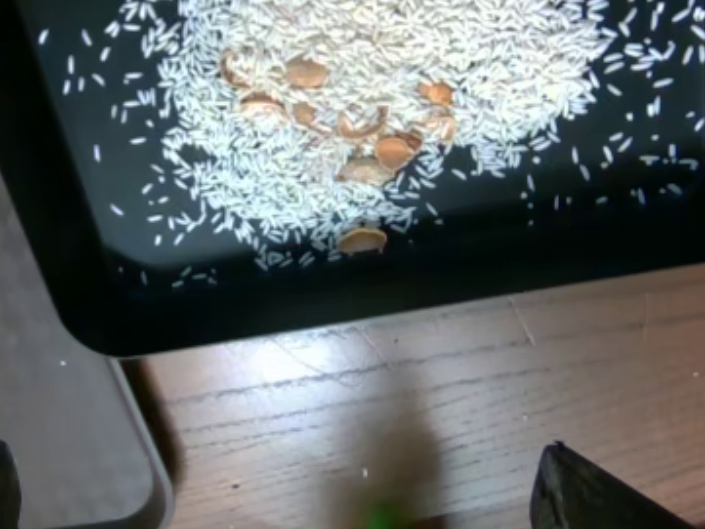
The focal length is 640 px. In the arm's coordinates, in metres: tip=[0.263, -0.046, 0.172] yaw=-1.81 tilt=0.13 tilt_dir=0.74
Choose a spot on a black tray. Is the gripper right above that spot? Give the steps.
Black tray: at (483, 256)
Going straight down, the gripper lands at: (317, 198)
Offset right in the picture ≈ 0.068 m
Offset up in the picture ≈ -0.021 m
Picture right, in the arm's axes = (cos(yaw), sin(yaw)) = (cos(-1.81), sin(-1.81)) = (-0.237, -0.972)
Picture up, in the arm's axes = (-sin(yaw), cos(yaw)) = (0.972, -0.237)
Move = offset right · picture right + offset up · picture up = 0.068 · (-0.237, -0.972) + (-0.021) · (0.972, -0.237) = (-0.037, -0.061) m
Target = tip + move = (0.263, -0.046) + (-0.037, -0.061) = (0.226, -0.107) m
Length of the move = √((-0.037)² + (-0.061)²) = 0.071 m
Lined up (within 0.02 m)? 0.071 ≥ 0.02, so no
